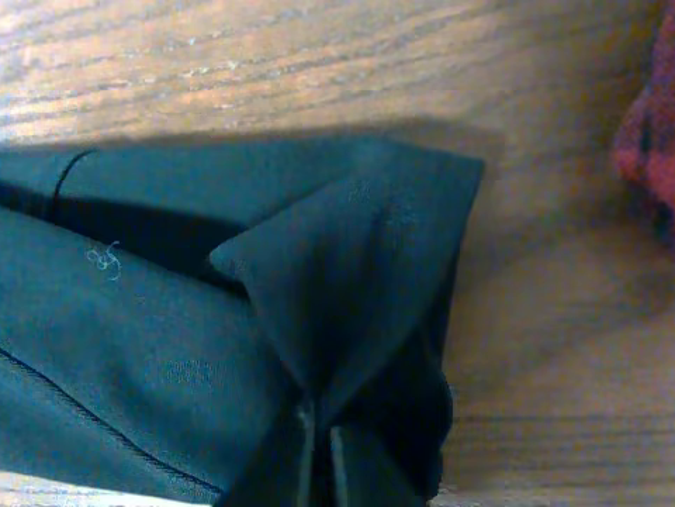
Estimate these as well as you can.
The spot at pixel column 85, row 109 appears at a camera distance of 13 centimeters.
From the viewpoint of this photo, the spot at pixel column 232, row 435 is 11 centimeters away.
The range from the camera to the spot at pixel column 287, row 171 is 12 centimeters.
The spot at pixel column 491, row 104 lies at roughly 11 centimeters from the camera.
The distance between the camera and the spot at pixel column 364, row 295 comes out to 11 centimeters.
